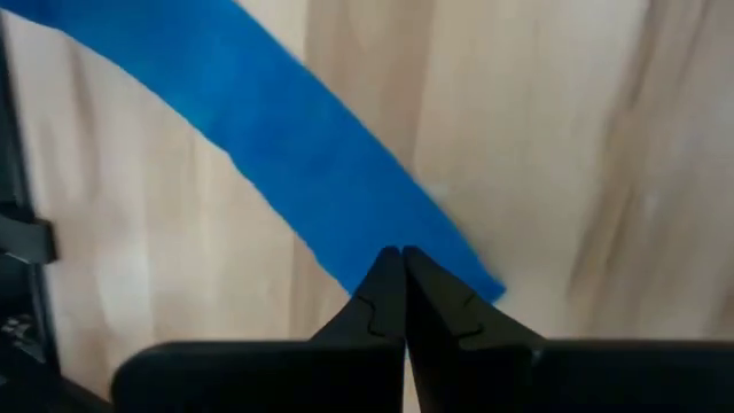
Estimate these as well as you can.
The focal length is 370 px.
L/R offset to the strip at (189,45) from the tips? Round it. My estimate is 8 cm left.
Give the depth of the strip at (189,45) relative to the camera. Round it. Roughly 15 cm.
Vertical offset of the strip at (189,45) w.r.t. gripper axis, end-effector frame. Round it. 6 cm up.
